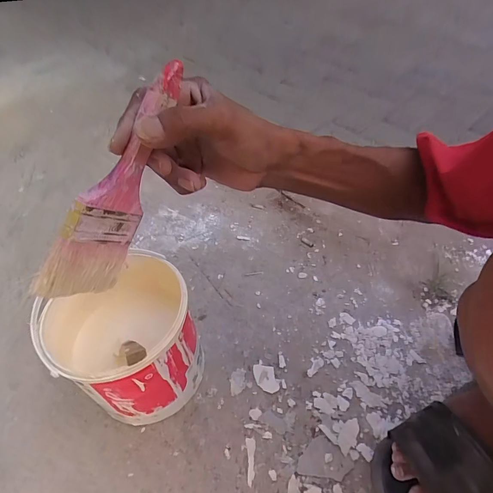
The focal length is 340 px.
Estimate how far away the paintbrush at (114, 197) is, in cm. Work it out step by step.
Edges: (181, 61), (64, 297)
Actual span across the view ≈ 18.5 cm
Span in pixels = sqrt((181 - 64)^2 + (297 - 61)^2) = 263 px
Depth = focal length * actual span / span in pixels = 340 * 18.5 / 263 = 23.9 cm
